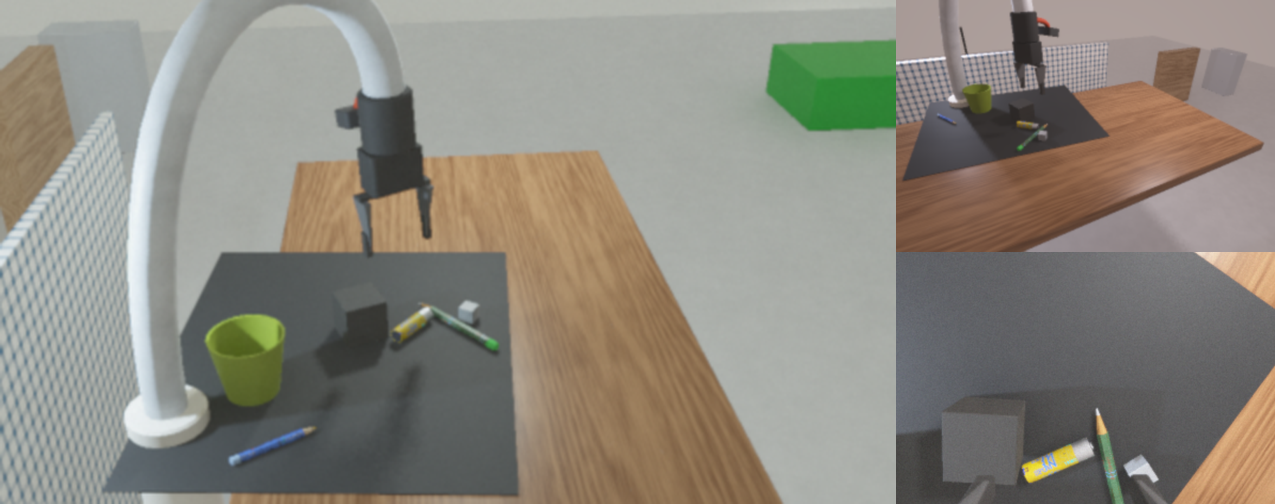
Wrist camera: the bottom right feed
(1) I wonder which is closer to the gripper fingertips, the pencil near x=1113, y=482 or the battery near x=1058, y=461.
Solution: battery
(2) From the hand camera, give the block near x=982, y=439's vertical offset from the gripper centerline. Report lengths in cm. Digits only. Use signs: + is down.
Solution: -0.7
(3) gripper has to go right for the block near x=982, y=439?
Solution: no
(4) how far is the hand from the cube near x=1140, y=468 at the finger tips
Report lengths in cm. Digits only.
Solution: 12.1
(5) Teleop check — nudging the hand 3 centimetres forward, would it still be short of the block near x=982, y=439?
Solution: yes
